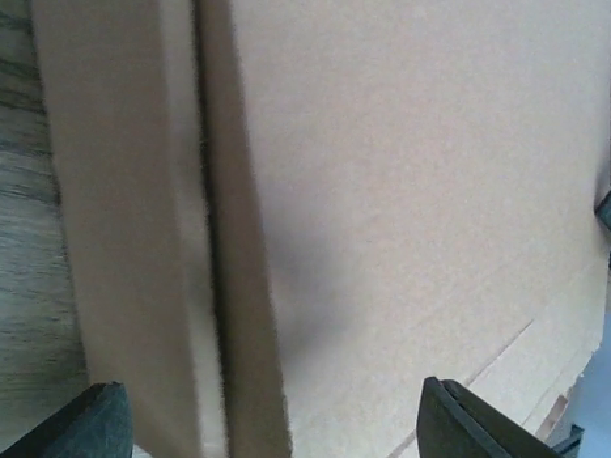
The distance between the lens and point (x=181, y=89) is 92 millimetres.
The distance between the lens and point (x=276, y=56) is 93 millimetres.
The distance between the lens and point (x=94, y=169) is 117 millimetres.
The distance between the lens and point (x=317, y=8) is 100 millimetres.
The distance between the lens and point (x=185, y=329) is 102 millimetres.
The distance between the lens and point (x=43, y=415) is 146 millimetres.
